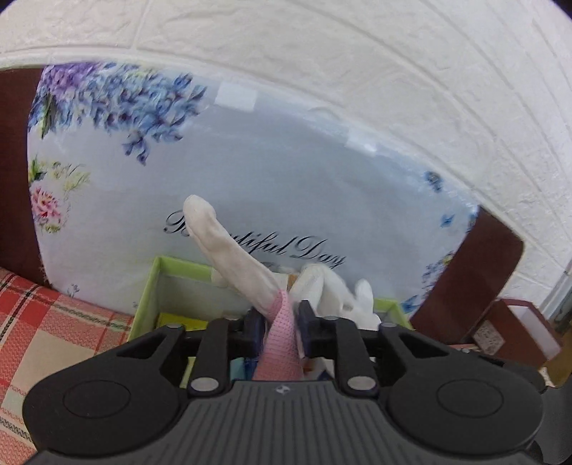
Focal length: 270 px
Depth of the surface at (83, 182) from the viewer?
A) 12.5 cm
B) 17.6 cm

B) 17.6 cm

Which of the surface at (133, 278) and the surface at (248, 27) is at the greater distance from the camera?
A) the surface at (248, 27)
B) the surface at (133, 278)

B) the surface at (133, 278)

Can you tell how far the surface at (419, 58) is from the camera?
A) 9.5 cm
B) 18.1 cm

B) 18.1 cm

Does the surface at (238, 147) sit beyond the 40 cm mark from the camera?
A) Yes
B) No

B) No

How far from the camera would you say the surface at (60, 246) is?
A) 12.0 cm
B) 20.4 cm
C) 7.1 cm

B) 20.4 cm

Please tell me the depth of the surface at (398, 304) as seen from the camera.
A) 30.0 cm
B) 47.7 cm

A) 30.0 cm

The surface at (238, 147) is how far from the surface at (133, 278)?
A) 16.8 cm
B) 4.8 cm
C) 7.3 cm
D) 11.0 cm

A) 16.8 cm

